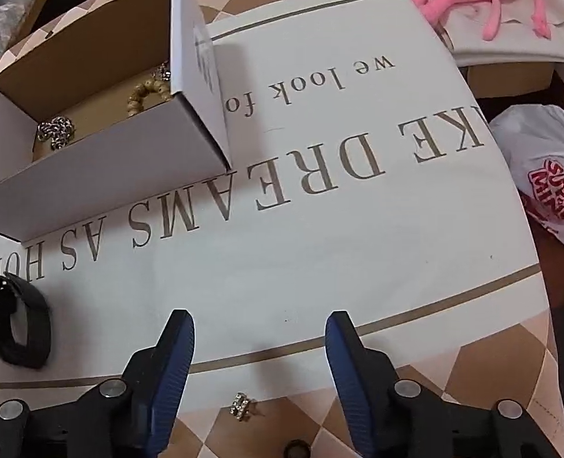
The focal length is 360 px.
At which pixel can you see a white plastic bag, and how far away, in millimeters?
[557, 177], 418 millimeters

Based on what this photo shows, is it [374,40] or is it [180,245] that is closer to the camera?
[180,245]

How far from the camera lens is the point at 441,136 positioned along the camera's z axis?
184 mm

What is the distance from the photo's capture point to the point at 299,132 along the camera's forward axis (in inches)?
7.92

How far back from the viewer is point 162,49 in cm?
23.2

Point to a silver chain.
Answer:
(56, 132)

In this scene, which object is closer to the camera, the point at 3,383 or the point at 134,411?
the point at 134,411

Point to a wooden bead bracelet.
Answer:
[135, 100]

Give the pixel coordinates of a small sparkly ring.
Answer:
[241, 405]

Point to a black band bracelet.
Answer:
[28,332]

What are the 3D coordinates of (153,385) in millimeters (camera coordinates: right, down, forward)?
(-29, 36, 73)

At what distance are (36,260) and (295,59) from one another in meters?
0.230

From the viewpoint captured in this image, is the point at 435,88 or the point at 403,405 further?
the point at 435,88

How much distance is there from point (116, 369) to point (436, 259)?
182mm

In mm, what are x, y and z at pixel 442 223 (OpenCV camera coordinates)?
(82, -3, 170)

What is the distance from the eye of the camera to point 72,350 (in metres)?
0.184

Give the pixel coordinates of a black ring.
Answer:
(296,453)

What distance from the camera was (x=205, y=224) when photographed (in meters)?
0.194

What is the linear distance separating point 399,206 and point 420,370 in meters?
0.082

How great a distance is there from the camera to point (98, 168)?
16.6 cm

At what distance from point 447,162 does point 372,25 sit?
4.74 inches

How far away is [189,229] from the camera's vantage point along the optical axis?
0.195m

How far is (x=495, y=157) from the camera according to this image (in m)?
0.174
